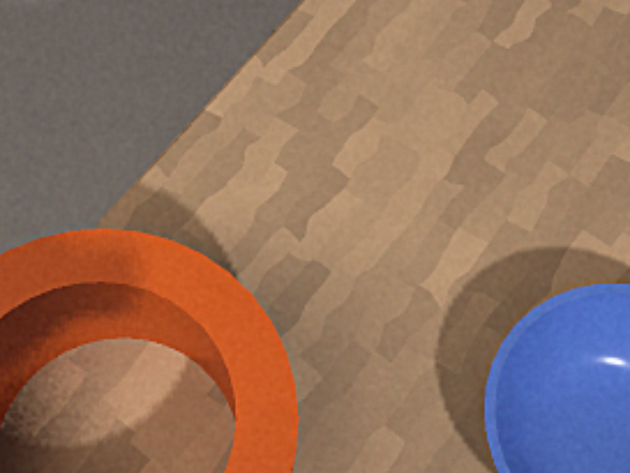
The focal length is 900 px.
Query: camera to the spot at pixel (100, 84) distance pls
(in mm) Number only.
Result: 1347
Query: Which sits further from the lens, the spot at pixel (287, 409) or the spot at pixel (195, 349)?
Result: spot at pixel (195, 349)
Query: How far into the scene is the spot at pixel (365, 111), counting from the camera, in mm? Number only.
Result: 329
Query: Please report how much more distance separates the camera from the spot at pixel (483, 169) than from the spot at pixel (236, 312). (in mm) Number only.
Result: 79
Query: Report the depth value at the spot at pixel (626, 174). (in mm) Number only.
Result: 324
